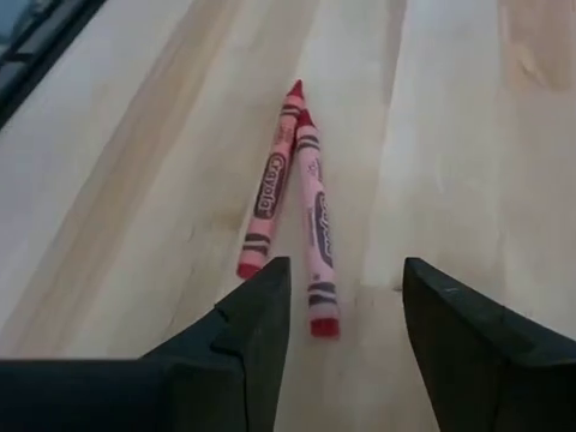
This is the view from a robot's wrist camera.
**Question:** Is the red crayon at [322, 289] left or right of the gripper, and by how much, in millimetres?
**Answer:** Left: 9 mm

**Question:** How much higher or lower than the tool line is the red crayon at [322, 289], as seen by the wrist camera, in millimetres?
**Answer:** Down: 7 mm

**Question:** How much approach distance remains between the fingertips and the red crayon at [322, 289], in millimetres?
**Answer:** Approximately 6 mm

